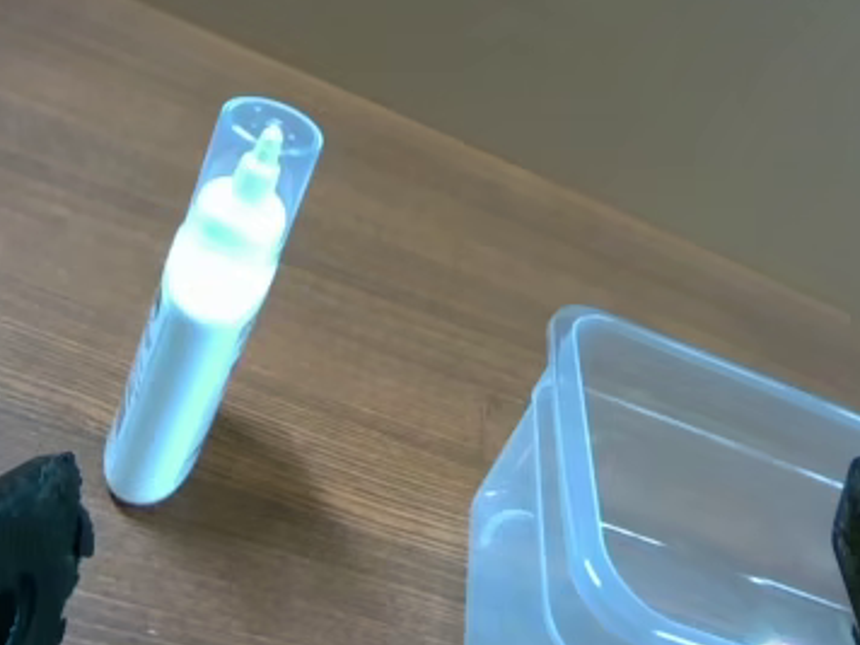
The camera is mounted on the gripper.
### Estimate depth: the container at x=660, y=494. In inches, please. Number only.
12

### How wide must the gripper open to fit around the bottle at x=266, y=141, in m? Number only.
0.03

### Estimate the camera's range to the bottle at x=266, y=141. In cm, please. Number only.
22

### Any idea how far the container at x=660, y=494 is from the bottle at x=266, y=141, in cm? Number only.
21

